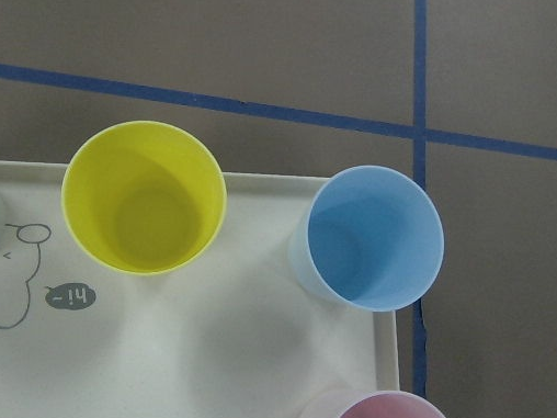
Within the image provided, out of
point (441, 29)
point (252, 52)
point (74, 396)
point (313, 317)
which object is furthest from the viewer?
point (441, 29)

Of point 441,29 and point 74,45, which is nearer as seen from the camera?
point 74,45

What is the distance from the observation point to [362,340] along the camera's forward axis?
0.335 m

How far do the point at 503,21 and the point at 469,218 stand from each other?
6.68 inches

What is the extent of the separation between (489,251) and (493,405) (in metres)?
0.106

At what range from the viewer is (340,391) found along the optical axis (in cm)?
31.5

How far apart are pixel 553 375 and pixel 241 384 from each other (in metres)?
0.222

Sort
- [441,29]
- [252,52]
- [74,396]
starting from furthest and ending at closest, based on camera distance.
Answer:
[441,29] > [252,52] > [74,396]

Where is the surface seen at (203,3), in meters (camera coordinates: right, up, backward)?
(-0.053, 0.145, -0.364)

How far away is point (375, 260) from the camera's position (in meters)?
0.326

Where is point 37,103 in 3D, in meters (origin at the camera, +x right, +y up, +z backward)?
(-0.154, 0.067, -0.326)

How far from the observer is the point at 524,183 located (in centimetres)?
38.7

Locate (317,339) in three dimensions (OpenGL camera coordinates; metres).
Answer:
(0.025, -0.085, -0.329)

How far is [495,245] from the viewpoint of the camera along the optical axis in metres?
0.371

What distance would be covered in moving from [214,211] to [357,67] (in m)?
0.177

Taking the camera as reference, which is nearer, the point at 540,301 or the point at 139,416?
the point at 139,416

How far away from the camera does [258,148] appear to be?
35.0 centimetres

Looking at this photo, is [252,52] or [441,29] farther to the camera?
[441,29]

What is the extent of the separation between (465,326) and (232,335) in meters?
0.162

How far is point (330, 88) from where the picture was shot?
1.215 ft

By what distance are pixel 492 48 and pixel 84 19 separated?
0.306 m

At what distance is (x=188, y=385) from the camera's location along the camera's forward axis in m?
0.307

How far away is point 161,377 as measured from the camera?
1.002 feet
